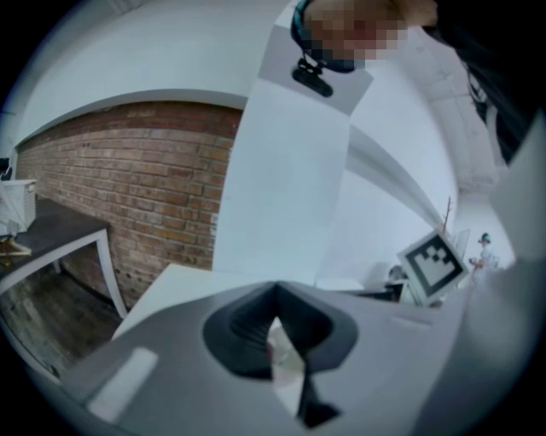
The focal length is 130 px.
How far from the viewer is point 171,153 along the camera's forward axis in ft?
1.502

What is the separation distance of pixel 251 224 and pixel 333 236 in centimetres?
54.0

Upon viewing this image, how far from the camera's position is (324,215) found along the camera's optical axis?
46.4cm

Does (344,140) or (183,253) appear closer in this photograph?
(344,140)

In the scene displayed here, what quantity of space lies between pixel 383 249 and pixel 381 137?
88.3 cm

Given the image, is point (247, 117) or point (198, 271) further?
point (198, 271)

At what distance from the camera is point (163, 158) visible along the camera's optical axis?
45.2 cm

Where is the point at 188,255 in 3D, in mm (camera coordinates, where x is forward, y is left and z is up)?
(552, 429, -191)

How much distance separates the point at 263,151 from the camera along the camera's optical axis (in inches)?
14.84

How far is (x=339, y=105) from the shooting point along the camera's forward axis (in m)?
0.387

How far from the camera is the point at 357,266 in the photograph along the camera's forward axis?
32.59 inches

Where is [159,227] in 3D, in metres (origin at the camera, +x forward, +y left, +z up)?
(0.497, 0.553, -0.054)

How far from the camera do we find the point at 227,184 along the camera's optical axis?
14.67 inches

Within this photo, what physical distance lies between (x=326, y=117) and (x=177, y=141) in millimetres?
645

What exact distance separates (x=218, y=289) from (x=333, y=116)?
743 millimetres

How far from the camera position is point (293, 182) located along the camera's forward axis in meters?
0.416

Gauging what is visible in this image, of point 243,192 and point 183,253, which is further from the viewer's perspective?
point 183,253
